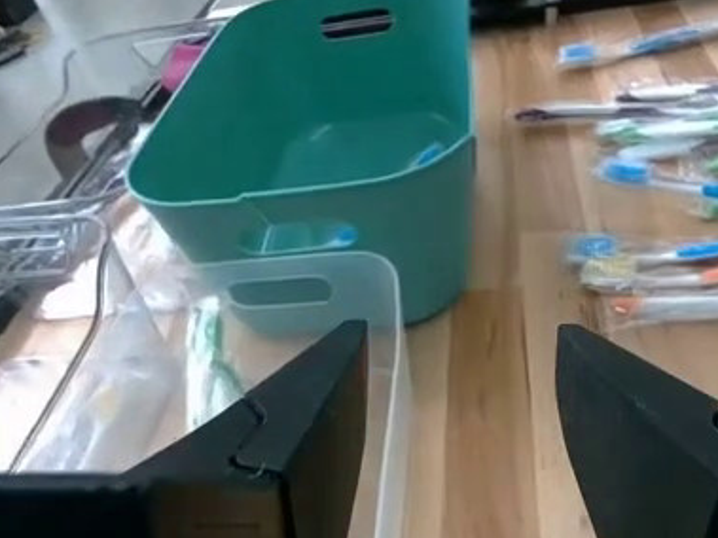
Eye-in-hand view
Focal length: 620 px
Question: depth from camera for the spot at [347, 112]
Answer in cm. Number only.
Answer: 54.6

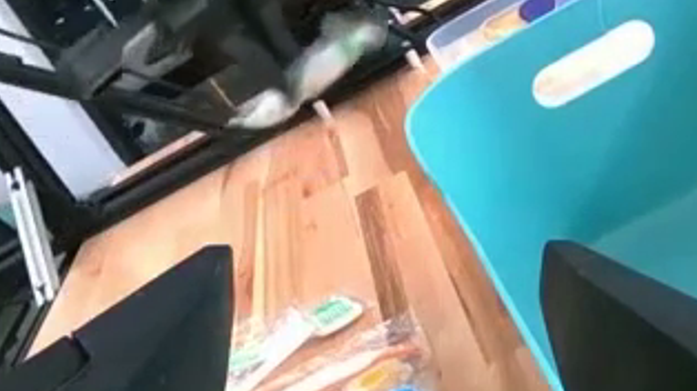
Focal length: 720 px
Question: depth from camera for the spot at [695, 358]
Answer in cm. Number only.
Answer: 7.1

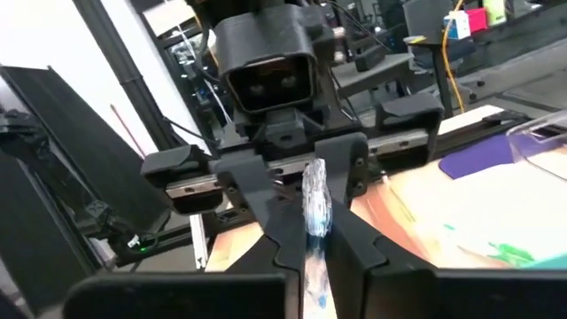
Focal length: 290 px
Question: depth from camera for the spot at [58, 82]
Answer in cm. Number only.
Answer: 255.7

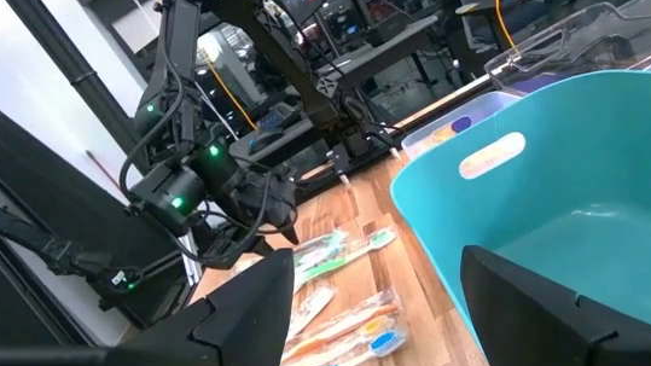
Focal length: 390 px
Question: depth from camera for the spot at [368, 127]
Answer in cm. Number only.
Answer: 76.8

